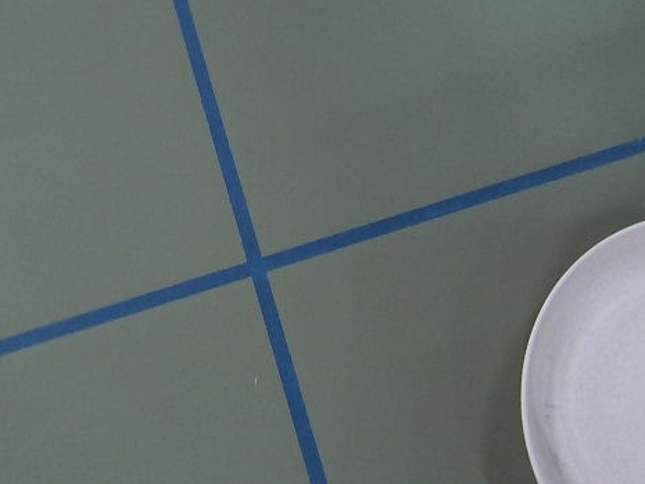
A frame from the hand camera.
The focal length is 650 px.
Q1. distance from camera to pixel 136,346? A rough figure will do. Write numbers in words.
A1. Sixteen inches.

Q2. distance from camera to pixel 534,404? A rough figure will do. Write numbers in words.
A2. Fifteen inches.

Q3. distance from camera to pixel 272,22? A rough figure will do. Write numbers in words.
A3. Seventeen inches.

